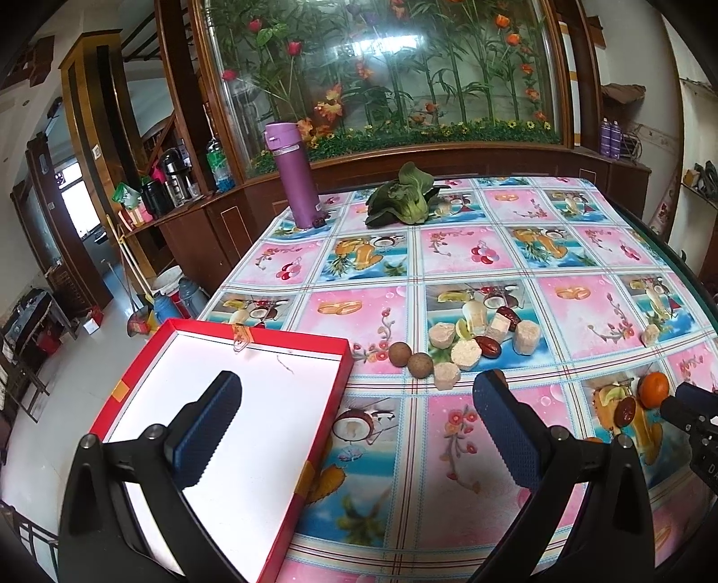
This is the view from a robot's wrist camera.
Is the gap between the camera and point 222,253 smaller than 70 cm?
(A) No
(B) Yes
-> (A)
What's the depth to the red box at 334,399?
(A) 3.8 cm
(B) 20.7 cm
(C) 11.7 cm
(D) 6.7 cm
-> (B)
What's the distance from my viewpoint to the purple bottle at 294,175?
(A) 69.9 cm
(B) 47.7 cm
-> (B)
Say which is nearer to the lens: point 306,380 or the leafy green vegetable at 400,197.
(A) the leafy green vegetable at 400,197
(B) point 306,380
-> (B)
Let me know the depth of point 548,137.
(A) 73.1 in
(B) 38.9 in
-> (B)
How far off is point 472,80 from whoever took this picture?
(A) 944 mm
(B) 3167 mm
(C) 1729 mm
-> (A)
